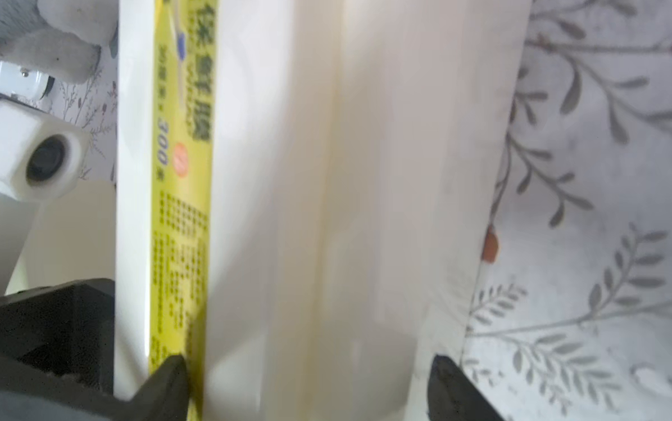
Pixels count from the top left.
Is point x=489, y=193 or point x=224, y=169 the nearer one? Point x=224, y=169 is closer to the camera.
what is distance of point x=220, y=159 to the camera The camera is 7.9 centimeters from point x=220, y=159.
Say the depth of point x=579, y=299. It's roughly 12.7 centimeters from the lens.
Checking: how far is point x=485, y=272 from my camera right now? Its depth is about 14.2 centimeters.
